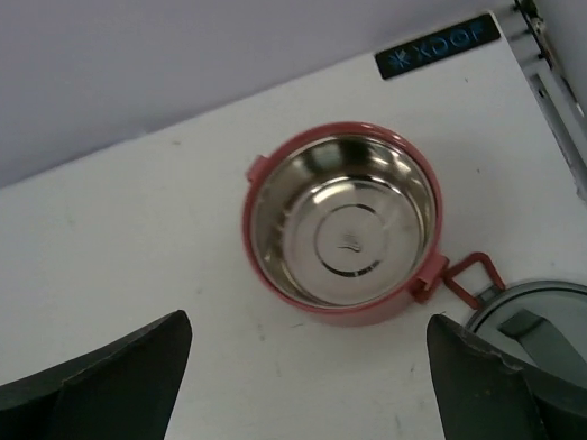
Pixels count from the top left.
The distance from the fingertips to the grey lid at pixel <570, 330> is 23.9 centimeters.
